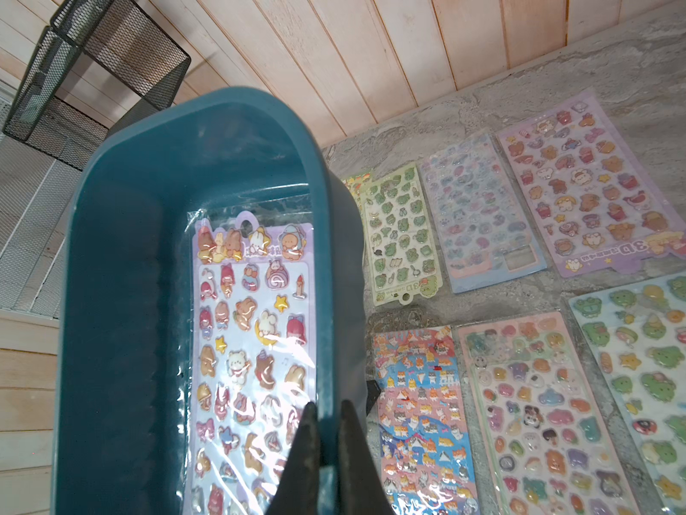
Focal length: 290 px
Of the teal storage box at (189, 151) and the top sheet at (606, 219), which sits deeper in the scene? Return JSON.
Answer:
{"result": "top sheet"}
Please estimate the real-world length of the top sheet at (606, 219), taking its longest visible dimension. (Unit: m) Return JSON.
Answer:
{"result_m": 0.197}
